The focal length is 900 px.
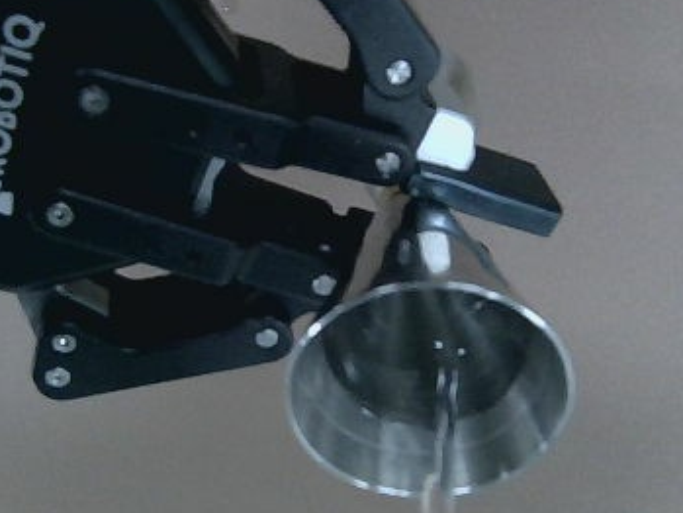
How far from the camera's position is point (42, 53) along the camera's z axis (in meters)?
0.156

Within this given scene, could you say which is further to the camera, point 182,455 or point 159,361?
point 182,455

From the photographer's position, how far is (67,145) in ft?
0.545

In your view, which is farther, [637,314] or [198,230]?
[637,314]

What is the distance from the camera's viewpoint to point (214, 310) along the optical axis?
20.5 centimetres

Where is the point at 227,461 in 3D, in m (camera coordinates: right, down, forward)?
(-0.059, 0.106, 0.466)

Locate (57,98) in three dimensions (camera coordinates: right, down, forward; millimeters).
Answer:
(-51, -28, 161)

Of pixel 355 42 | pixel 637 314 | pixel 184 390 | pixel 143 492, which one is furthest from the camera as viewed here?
pixel 143 492

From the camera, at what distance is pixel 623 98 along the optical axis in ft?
1.186

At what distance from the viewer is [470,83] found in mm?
351

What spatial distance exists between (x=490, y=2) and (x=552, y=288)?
0.413 ft

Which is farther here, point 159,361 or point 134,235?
point 159,361

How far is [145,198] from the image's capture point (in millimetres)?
175

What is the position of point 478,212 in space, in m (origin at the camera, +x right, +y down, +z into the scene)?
(0.029, -0.009, 0.191)

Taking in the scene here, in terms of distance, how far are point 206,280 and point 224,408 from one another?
0.915 feet

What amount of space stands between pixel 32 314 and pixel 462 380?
0.312 feet

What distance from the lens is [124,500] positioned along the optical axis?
48.9 centimetres

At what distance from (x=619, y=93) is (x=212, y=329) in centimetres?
22.6

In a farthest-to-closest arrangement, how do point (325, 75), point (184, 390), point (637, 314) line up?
point (184, 390) > point (637, 314) > point (325, 75)

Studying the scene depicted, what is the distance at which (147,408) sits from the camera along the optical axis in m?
0.460

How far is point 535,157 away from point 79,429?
273 mm

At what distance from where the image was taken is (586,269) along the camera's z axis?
39.3cm

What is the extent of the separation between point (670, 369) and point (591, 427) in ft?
0.150
